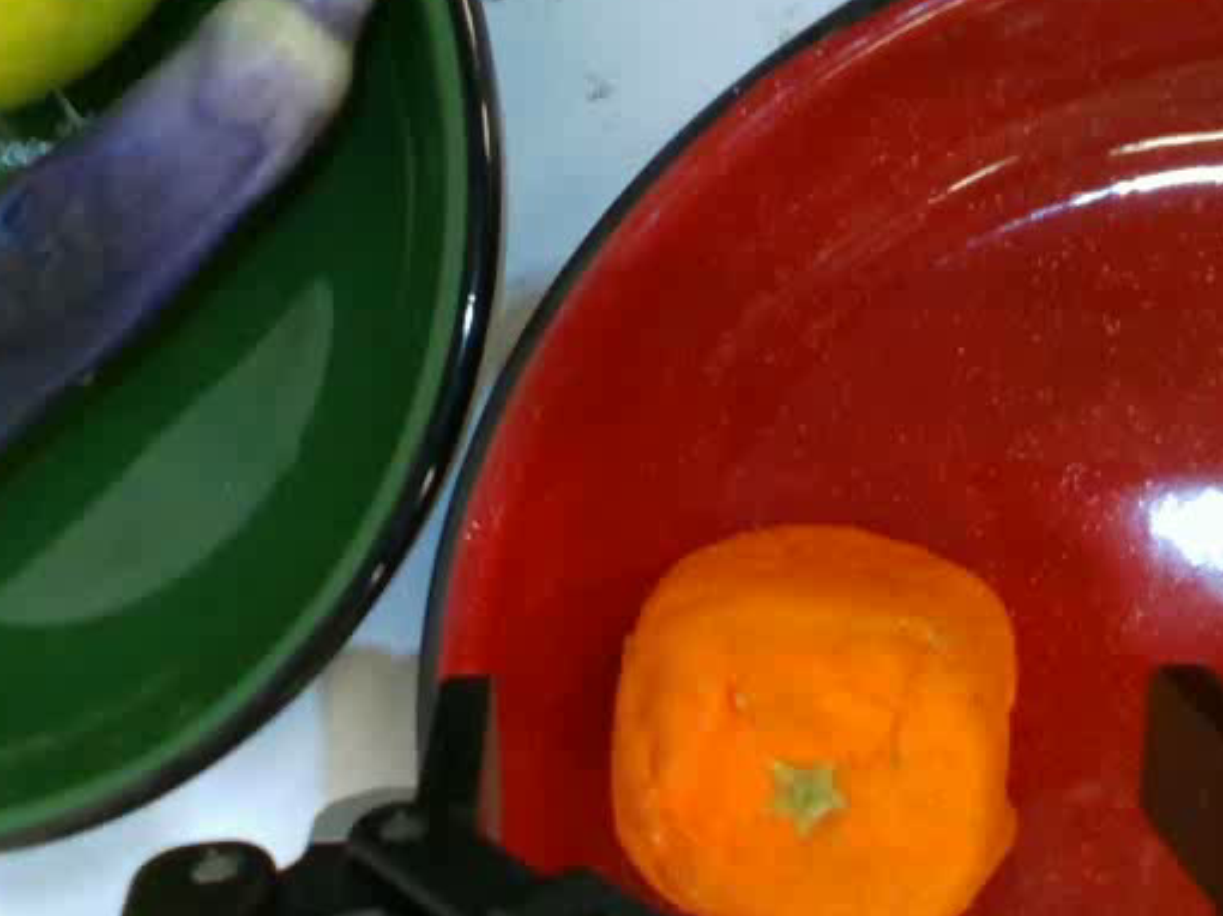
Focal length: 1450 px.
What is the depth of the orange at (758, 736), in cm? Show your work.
Physical span ~ 5.4 cm
Opposite edges: (612, 736), (1010, 736)
Apparent span = 1010 - 612 = 398 px
Depth = focal length * physical span / apparent span = 1450 * 5.4 / 398 = 19.7 cm
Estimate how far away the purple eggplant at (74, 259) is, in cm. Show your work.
Physical span ~ 3.1 cm
Opposite edges: (12, 175), (131, 337)
Apparent span = sqrt((131 - 12)**2 + (337 - 175)**2) = 201 px
Depth = focal length * physical span / apparent span = 1450 * 3.1 / 201 = 22.4 cm
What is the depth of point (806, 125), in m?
0.211
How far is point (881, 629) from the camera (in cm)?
19.4
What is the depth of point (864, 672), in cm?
19.3
